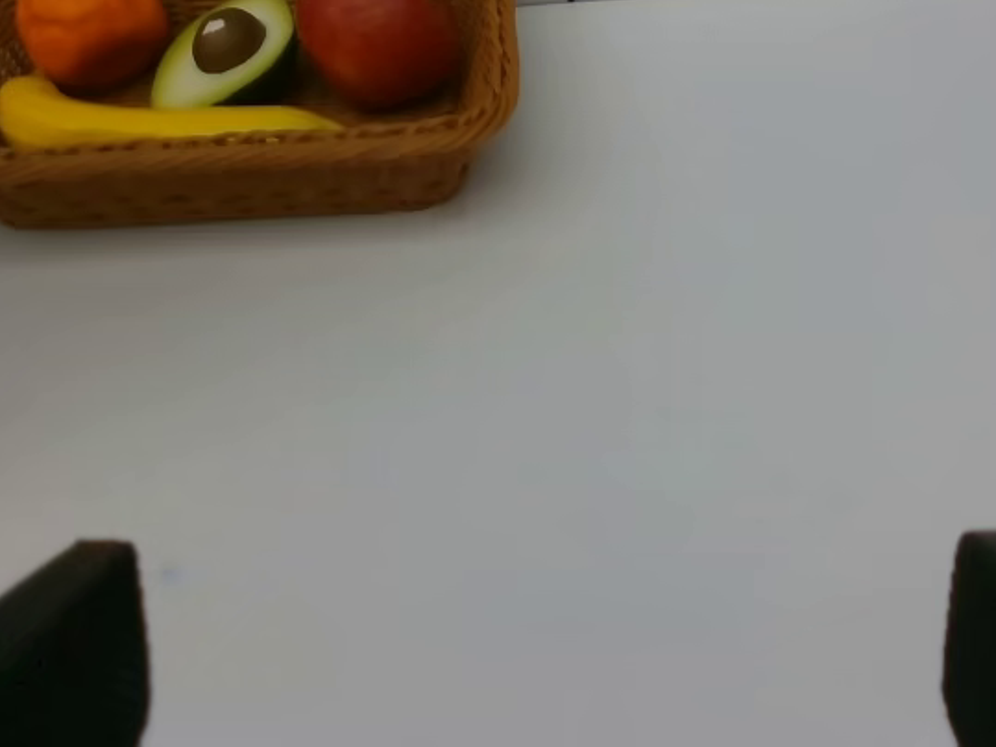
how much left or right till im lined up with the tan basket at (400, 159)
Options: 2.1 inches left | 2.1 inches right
2.1 inches left

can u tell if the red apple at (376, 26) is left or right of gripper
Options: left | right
left

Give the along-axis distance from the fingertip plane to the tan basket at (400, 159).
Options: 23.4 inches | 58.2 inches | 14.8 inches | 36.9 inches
14.8 inches

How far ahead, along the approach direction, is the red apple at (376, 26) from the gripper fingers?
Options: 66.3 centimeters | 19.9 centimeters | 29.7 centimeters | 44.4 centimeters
44.4 centimeters

